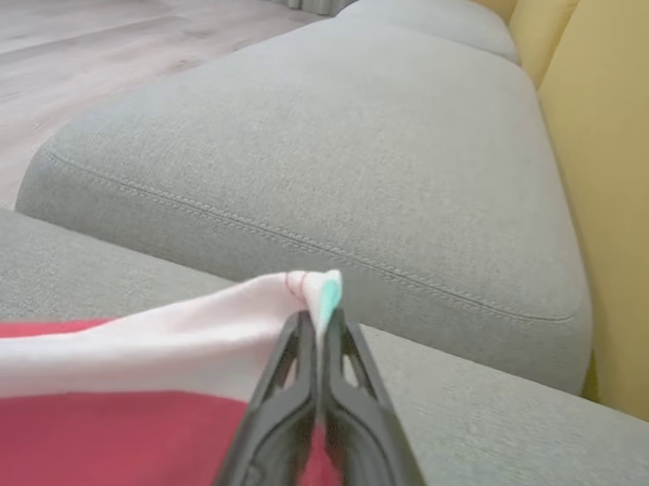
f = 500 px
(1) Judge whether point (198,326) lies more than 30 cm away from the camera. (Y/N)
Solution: N.
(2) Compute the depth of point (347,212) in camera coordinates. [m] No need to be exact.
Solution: 0.44 m.
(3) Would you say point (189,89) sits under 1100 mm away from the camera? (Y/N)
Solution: Y.
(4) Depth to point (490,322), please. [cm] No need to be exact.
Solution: 41 cm.
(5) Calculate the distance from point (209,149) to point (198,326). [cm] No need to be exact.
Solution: 32 cm.
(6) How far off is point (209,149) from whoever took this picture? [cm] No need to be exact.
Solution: 48 cm.
